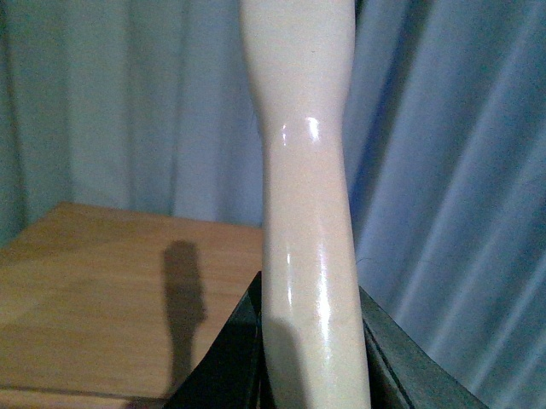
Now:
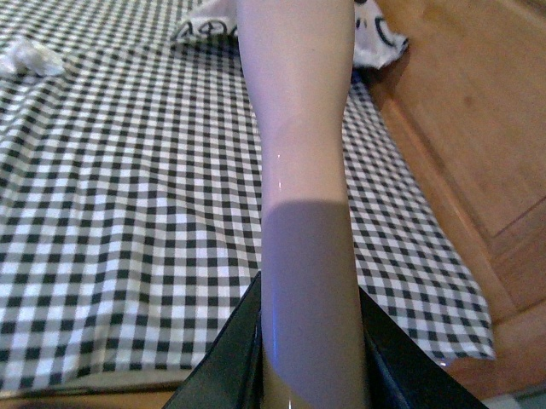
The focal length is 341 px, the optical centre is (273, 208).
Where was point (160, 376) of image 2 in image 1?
out of view
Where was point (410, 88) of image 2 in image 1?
hidden
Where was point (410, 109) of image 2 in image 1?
hidden
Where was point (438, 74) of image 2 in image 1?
hidden
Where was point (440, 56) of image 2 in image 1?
hidden
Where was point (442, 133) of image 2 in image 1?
hidden
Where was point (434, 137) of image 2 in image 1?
hidden
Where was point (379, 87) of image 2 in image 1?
hidden
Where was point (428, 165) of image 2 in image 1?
hidden
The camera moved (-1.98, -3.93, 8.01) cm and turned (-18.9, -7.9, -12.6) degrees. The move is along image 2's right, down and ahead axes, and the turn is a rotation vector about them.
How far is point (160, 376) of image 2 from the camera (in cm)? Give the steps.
In image 1: out of view, so can't triangulate
Depth by eye ~ 26.7 cm
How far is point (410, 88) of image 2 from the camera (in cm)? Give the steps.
In image 1: hidden, so can't triangulate
Depth by eye ~ 60.6 cm
